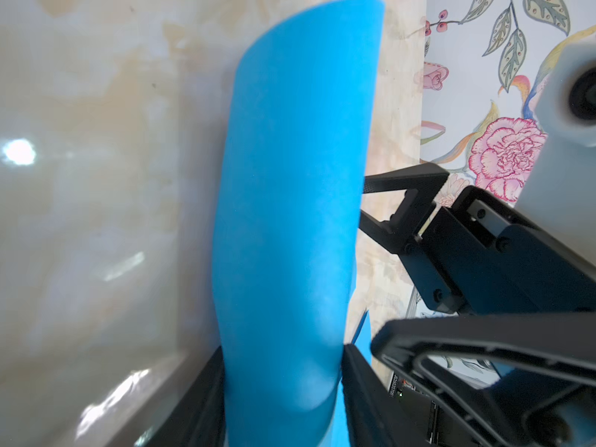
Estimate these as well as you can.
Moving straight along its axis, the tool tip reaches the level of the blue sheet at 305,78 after 1.1 cm.
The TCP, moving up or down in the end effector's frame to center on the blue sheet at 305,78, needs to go 8.9 cm up.
